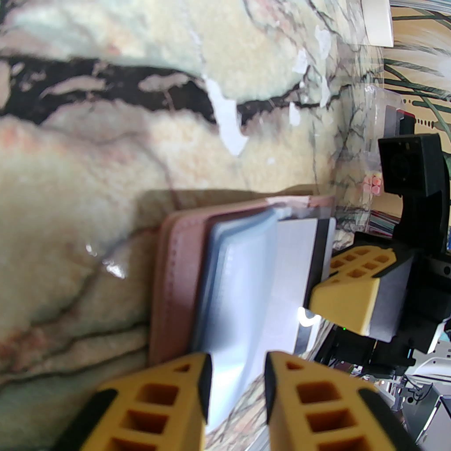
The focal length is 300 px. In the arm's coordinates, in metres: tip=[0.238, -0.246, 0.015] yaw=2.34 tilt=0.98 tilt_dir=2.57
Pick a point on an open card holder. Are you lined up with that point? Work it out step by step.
Open card holder: at (175, 282)
Spot straight below the gripper: (214, 349)
Offset right in the image ~ -0.012 m
Offset up in the image ~ 0.031 m
Image right, in the arm's axes = (cos(yaw), sin(yaw)) = (cos(2.34), sin(2.34)) = (-0.696, 0.718)
Image up, in the arm's axes = (-sin(yaw), cos(yaw)) = (-0.718, -0.696)
Move = offset right * image right + offset up * image up = -0.012 * (-0.696, 0.718) + 0.031 * (-0.718, -0.696) = (-0.014, -0.030) m
Goal = tip + move = (0.238, -0.246) + (-0.014, -0.030) = (0.224, -0.276) m
Distance to move = sqrt((-0.014)**2 + (-0.030)**2) = 0.033 m
Lined up (within 0.02 m)? 0.033 >= 0.02, so no
